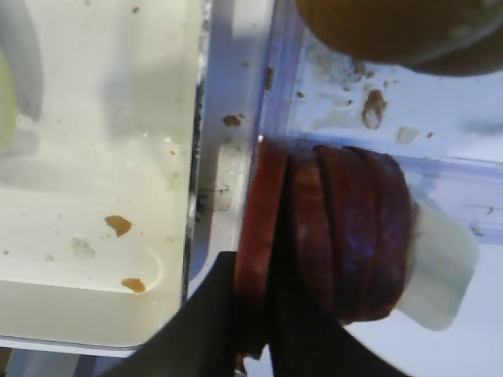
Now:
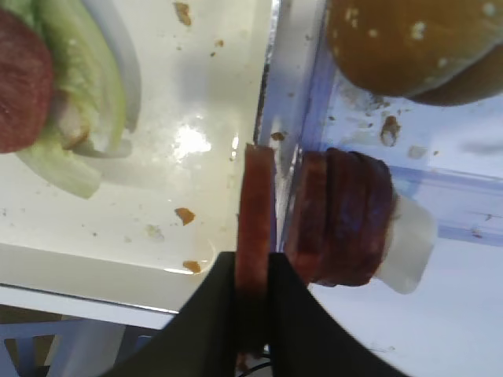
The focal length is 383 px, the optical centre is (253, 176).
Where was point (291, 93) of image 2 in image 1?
[246, 62]
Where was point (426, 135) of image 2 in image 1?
[418, 113]
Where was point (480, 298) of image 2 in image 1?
[478, 301]
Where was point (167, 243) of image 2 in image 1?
[100, 258]
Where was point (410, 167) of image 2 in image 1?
[399, 154]
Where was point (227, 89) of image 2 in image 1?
[159, 58]
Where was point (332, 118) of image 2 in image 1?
[300, 95]
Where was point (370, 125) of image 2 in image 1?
[349, 102]
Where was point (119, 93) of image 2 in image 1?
[2, 68]
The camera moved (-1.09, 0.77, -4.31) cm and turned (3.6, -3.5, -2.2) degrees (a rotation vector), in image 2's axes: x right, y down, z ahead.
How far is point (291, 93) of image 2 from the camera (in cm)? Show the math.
Same point in image 1: (246, 62)
Lens distortion: small
With the camera's turn undone = (246, 62) rotated by (-3.6, 3.5, 2.2) degrees = (273, 88)
Parallax in x = 273 - 291 = -18 px
Pixels from centre = 273 - 253 = 20 px
Depth = (focal length * move right - pixels from centre * move ahead) / parallax = (383 * (-1.09) - 20 * (-4.31)) / (-18) = (-417.47 - (-86.2)) / (-18) = -331.27 / (-18) = 18.4 cm
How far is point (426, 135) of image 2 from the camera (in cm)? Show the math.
Same point in image 1: (418, 113)
Lens distortion: small
With the camera's turn undone = (418, 113) rotated by (-3.6, 3.5, 2.2) degrees = (447, 143)
Parallax in x = 447 - 426 = 21 px
Pixels from centre = 447 - 253 = 194 px
Depth = (focal length * move right - pixels from centre * move ahead) / parallax = (383 * (-1.09) - 194 * (-4.31)) / 21 = (-417.47 - (-836.14)) / 21 = 418.67 / 21 = 19.9 cm
